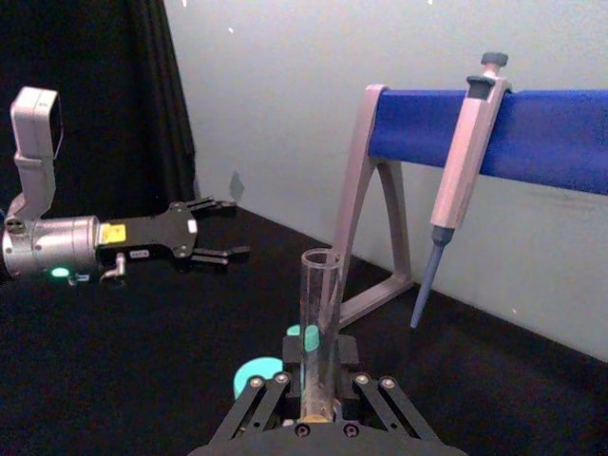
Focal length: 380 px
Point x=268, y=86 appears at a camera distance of 27.2 in.
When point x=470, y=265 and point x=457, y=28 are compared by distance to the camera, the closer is point x=457, y=28.
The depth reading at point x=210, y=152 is 36.7 in.
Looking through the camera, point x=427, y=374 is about 14.8 in away.
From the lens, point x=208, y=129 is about 35.7 in away.
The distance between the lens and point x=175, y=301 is 20.3 in.
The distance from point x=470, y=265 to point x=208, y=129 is 26.8 in.
